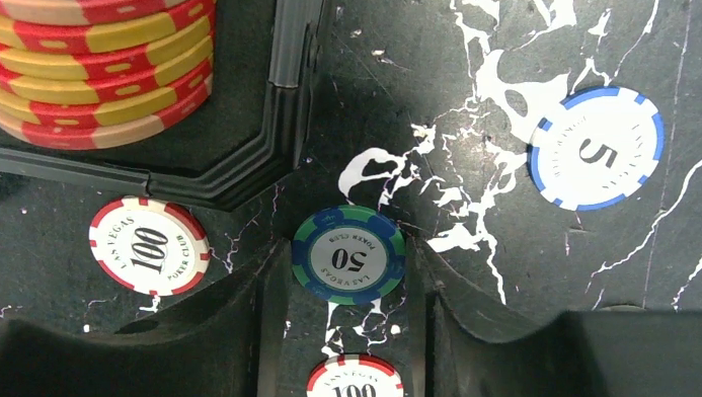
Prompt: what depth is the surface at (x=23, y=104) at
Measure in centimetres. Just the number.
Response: 6.6

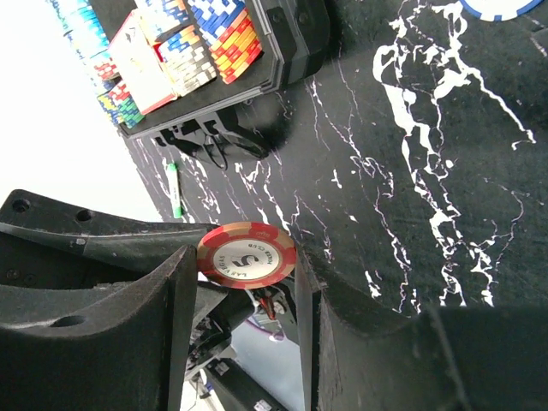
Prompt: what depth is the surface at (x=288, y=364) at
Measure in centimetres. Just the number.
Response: 59.5

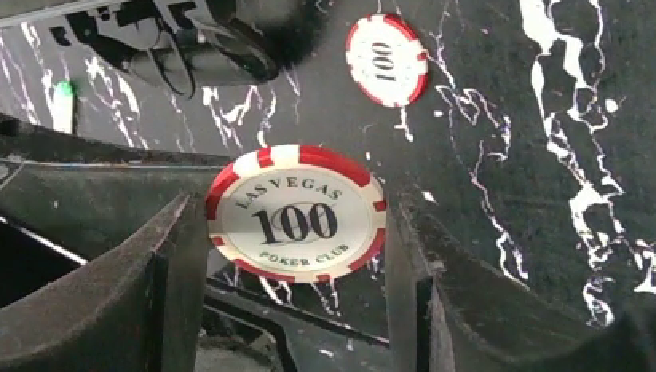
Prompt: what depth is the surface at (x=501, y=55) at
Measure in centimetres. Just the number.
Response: 24.8

